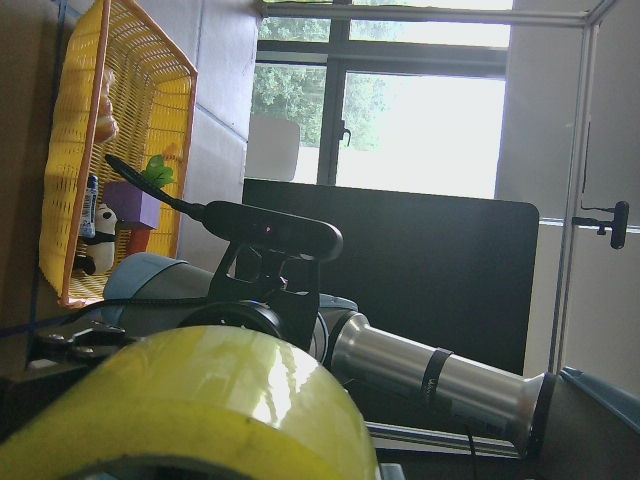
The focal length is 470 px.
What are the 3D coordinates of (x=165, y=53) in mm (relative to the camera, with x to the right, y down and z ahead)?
(-245, -299, 734)

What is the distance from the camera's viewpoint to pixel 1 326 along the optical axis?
52.3 centimetres

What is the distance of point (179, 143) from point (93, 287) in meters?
0.303

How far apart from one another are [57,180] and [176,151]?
27.5cm

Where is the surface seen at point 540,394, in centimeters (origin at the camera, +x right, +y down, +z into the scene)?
(25.4, 17.5, 53.7)

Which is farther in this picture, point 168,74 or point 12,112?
point 168,74

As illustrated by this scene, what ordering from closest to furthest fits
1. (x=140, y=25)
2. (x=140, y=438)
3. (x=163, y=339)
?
(x=140, y=438) < (x=163, y=339) < (x=140, y=25)

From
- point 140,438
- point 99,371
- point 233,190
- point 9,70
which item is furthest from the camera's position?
point 233,190

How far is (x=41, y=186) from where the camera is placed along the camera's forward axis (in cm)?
56.7

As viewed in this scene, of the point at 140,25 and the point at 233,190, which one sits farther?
the point at 233,190

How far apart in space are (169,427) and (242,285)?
0.220 metres

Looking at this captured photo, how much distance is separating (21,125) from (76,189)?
92 millimetres

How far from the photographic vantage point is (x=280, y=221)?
0.311 metres

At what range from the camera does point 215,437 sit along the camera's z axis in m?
0.119

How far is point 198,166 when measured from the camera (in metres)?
1.031

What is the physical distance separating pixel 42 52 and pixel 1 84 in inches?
3.07

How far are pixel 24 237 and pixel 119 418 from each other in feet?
1.708

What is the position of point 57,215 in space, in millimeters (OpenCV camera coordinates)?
(-309, -32, 546)

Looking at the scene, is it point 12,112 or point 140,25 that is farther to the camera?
point 140,25

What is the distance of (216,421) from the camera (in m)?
0.121

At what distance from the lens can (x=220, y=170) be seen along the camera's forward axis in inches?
46.04

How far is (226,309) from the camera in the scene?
0.272 metres

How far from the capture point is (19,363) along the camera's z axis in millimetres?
556
